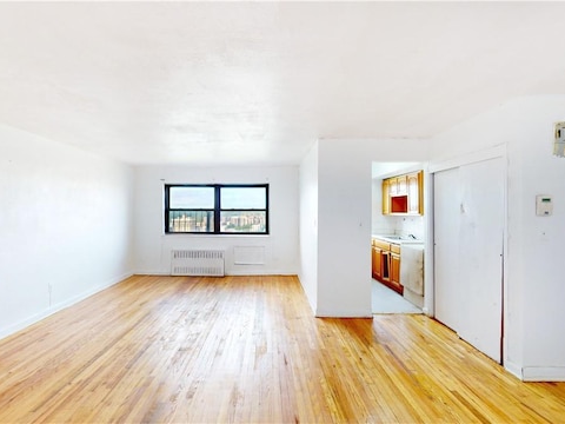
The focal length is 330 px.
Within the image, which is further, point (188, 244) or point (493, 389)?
point (188, 244)

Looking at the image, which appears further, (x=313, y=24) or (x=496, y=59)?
(x=496, y=59)

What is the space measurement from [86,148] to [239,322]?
348cm

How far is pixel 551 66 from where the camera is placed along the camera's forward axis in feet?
7.47

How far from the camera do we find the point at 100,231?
216 inches

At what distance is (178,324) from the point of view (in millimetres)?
3872

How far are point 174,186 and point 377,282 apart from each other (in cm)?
467

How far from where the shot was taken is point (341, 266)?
4312 millimetres

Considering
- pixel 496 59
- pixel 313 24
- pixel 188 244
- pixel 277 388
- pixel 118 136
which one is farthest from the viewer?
pixel 188 244

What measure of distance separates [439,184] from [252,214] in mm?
3933

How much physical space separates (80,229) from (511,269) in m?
5.46

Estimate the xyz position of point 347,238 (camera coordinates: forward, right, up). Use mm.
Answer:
(4325, 839, -346)

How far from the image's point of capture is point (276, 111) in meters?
3.05

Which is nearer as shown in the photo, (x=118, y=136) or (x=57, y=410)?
(x=57, y=410)

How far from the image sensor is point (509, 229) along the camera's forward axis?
3.01m

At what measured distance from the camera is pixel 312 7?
1.54 metres

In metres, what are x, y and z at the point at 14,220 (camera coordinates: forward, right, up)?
(3.56, -3.09, -0.10)

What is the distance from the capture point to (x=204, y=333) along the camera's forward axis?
3599 millimetres

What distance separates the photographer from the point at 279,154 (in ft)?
18.0

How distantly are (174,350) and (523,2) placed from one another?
11.7ft

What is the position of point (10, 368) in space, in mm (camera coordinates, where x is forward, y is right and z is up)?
(2703, -2389, -1365)

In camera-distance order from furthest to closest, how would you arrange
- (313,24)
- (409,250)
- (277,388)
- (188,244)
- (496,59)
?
1. (188,244)
2. (409,250)
3. (277,388)
4. (496,59)
5. (313,24)

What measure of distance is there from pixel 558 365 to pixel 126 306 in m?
4.81
